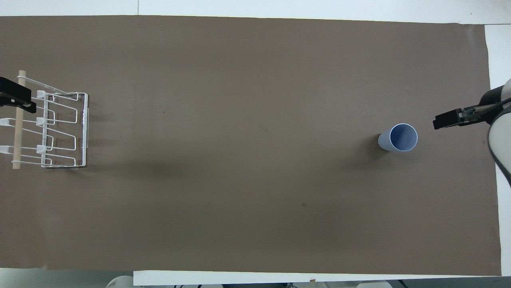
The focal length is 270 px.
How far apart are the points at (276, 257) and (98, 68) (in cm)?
81.8
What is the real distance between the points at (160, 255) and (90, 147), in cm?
39.8
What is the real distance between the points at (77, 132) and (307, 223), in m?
0.77
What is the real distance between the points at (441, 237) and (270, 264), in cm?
53.0
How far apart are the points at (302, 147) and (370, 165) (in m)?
0.22
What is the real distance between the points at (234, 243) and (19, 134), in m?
0.63
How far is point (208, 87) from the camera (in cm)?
87.1
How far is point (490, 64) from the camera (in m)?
0.88
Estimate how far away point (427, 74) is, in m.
0.88
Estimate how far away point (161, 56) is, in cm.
87.7
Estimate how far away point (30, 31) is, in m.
0.89
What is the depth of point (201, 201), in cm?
83.8
